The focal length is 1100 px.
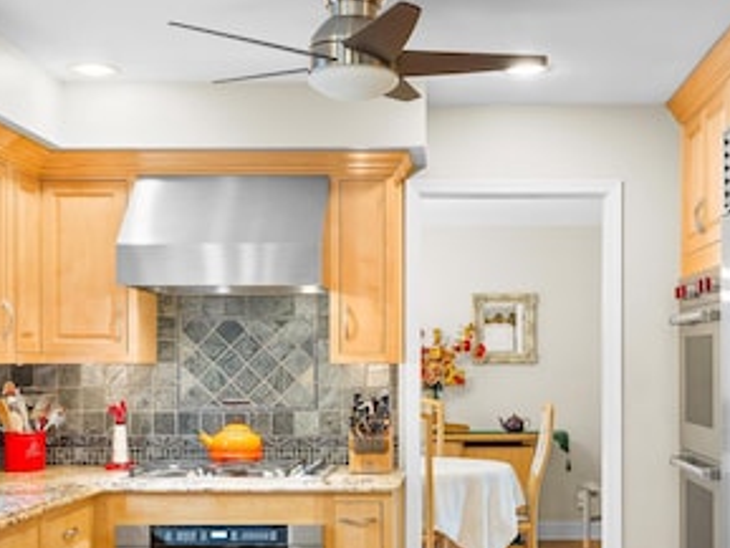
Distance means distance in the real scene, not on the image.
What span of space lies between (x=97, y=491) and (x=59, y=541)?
0.32 metres

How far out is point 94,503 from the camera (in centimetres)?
402

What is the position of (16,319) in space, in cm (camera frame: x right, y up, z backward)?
(-131, -18, -421)

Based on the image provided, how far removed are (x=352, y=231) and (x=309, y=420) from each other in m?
0.86

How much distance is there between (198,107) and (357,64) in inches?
53.1

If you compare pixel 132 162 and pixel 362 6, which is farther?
pixel 132 162

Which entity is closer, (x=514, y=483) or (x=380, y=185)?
(x=380, y=185)

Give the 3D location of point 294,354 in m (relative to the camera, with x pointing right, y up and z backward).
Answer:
(-0.30, -0.35, -4.69)

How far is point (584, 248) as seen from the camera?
820cm

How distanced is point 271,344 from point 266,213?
671 mm

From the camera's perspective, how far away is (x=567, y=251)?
8.19m

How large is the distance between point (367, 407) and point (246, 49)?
1529 mm

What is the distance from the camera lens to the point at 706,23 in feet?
11.5

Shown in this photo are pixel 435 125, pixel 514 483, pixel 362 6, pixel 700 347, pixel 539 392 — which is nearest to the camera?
pixel 362 6

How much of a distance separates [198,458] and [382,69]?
2.18 metres

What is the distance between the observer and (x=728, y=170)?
12.0 ft

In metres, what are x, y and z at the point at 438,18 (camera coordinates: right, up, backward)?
(0.23, 0.78, -3.49)

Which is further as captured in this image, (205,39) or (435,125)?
(435,125)

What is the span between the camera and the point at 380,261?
4.38m

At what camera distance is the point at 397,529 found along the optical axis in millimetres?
4187

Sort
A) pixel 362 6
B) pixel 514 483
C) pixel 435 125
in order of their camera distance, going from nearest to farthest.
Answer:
pixel 362 6 < pixel 435 125 < pixel 514 483

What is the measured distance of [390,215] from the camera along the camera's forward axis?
4.39m

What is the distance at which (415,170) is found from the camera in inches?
180
